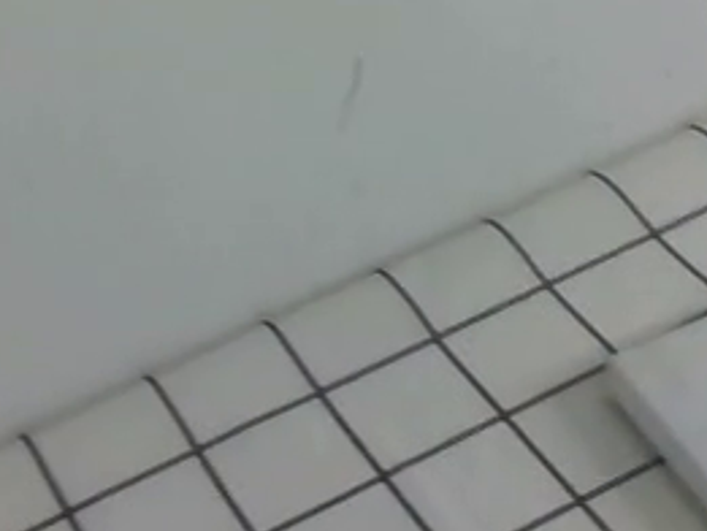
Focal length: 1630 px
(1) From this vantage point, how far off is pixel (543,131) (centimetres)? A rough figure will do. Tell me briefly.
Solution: Looking through the camera, pixel (543,131) is about 69 centimetres away.
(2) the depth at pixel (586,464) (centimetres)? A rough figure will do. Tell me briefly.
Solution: From the lens, pixel (586,464) is about 60 centimetres away.
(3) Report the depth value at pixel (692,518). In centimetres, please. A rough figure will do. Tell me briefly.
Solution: Relative to the camera, pixel (692,518) sits at a depth of 58 centimetres.
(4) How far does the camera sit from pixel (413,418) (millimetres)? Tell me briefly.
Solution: Along the camera's viewing axis, pixel (413,418) is 621 millimetres out.
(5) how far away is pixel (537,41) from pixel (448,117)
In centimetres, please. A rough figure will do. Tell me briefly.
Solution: Straight-line distance, pixel (448,117) to pixel (537,41): 5 centimetres.
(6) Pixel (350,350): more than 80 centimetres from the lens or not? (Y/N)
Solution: N
